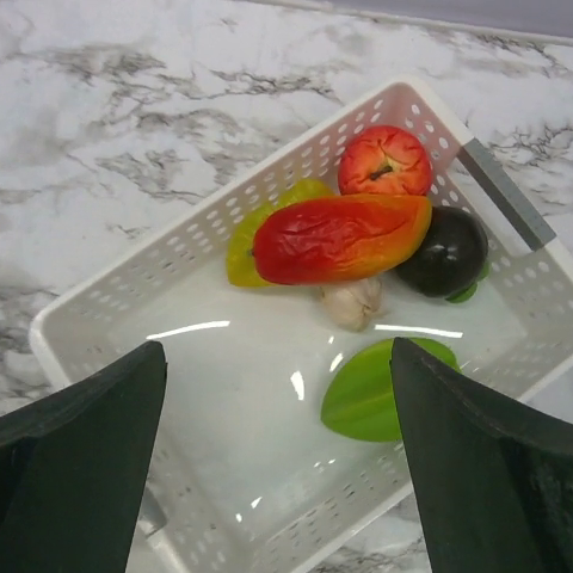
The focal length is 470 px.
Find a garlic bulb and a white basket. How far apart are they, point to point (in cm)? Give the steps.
Garlic bulb: pixel (352, 303), depth ≈ 31.8 cm
White basket: pixel (262, 492), depth ≈ 33.9 cm
Offset in the image plane ≈ 15.1 cm
Depth offset = 33.9 − 31.8 = 2.1 cm
Total distance = √(offset in the image plane² + depth offset²) = √(15.1² + 2.1²) = 15.2 cm
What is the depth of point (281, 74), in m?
0.395
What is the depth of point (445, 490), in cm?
9.7
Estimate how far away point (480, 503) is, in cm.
7.9
